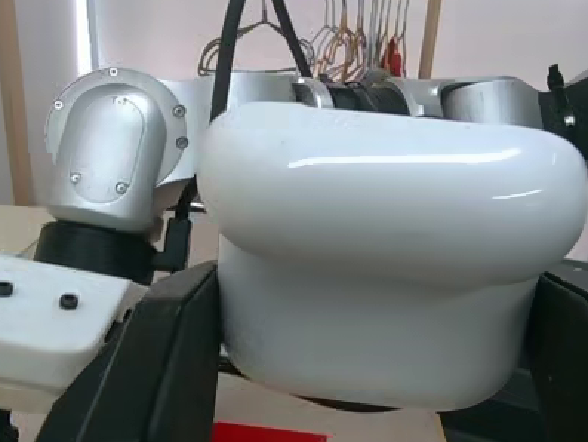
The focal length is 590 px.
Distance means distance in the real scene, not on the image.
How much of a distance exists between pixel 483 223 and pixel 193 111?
0.686 ft

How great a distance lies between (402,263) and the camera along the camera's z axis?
78 millimetres

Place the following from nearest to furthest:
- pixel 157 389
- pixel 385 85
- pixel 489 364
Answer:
pixel 157 389, pixel 489 364, pixel 385 85

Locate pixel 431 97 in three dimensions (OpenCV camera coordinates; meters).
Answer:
(0.068, -0.061, 0.291)

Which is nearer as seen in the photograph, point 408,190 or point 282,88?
point 408,190

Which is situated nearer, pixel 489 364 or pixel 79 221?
pixel 489 364

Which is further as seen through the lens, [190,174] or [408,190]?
[190,174]

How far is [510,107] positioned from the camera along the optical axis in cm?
28.7

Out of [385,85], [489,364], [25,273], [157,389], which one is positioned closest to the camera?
[157,389]

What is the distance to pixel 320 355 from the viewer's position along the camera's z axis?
9.1cm

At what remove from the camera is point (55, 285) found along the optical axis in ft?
0.66

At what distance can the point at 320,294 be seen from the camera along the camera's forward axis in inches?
3.44

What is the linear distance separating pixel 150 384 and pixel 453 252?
0.04 meters

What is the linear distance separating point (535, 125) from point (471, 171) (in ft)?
0.81

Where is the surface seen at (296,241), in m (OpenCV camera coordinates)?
(0.000, 0.003, 0.079)

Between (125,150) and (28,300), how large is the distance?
0.08m

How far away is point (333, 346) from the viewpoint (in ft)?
0.30

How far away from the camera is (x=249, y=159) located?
7.8cm

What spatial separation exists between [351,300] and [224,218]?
0.02m

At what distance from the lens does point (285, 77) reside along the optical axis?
278 millimetres

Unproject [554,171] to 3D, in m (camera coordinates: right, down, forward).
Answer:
(0.034, -0.007, 0.076)

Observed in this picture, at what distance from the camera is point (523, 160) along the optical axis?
0.251 feet
